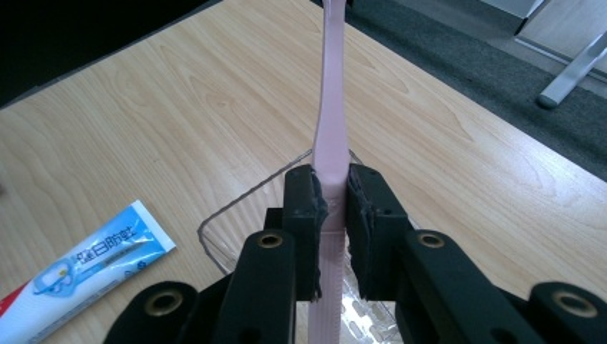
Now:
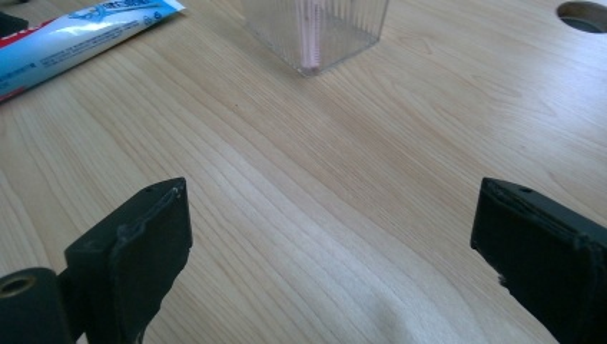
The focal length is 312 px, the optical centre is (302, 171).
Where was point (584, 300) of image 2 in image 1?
on the gripper
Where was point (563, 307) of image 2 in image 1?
on the gripper
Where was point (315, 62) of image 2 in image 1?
out of view
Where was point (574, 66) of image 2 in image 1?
out of view
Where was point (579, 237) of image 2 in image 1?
on the gripper
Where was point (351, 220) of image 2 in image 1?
out of view
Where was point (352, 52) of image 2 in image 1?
out of view
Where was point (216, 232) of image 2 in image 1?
out of view
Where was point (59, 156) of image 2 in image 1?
out of view
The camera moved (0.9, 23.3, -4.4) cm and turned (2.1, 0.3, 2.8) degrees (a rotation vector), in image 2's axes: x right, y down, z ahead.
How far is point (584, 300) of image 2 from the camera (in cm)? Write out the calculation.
Same point in image 1: it moves with the camera, so can't triangulate
Depth by eye ≈ 5.9 cm
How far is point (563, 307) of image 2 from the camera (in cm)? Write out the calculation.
Same point in image 1: it moves with the camera, so can't triangulate
Depth by eye ≈ 6.3 cm
